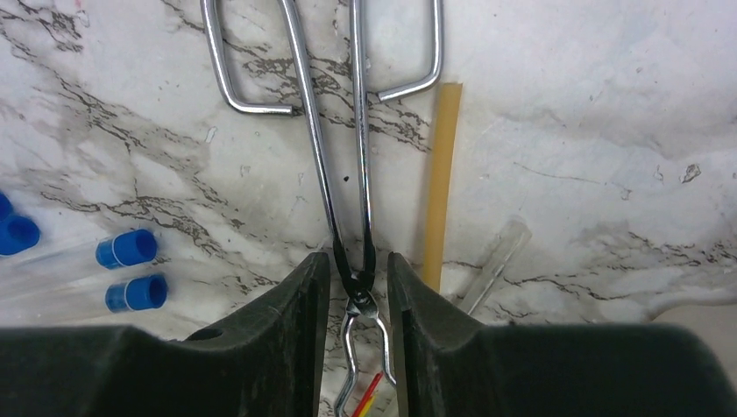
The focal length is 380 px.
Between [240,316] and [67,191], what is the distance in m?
0.106

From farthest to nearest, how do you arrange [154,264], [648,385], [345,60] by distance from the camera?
[154,264]
[345,60]
[648,385]

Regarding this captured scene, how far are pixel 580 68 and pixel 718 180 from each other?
0.243 feet

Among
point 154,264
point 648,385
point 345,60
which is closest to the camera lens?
point 648,385

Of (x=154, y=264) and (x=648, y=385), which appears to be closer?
(x=648, y=385)

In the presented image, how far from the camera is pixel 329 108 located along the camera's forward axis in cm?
13.4

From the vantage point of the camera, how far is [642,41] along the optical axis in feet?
0.422

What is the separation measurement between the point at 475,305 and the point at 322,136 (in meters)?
0.094

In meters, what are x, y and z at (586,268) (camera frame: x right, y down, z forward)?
(0.091, 0.025, 0.156)

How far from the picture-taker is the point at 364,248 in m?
0.148

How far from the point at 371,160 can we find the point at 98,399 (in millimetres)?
117

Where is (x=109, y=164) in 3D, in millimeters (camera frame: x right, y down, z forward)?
(-95, -16, 139)

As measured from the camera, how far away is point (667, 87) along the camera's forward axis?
0.134 metres

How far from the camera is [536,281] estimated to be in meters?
0.158

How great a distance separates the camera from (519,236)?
0.495ft

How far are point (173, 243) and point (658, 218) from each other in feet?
0.633

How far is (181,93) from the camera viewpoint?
0.431 feet

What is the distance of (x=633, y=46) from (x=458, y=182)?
2.94 inches

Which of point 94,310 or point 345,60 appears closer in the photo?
point 345,60

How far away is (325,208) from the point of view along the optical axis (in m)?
0.144

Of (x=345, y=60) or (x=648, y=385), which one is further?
(x=345, y=60)

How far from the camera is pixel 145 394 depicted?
0.035m

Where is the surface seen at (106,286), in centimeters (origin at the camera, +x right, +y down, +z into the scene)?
(-10.7, 3.2, 15.4)
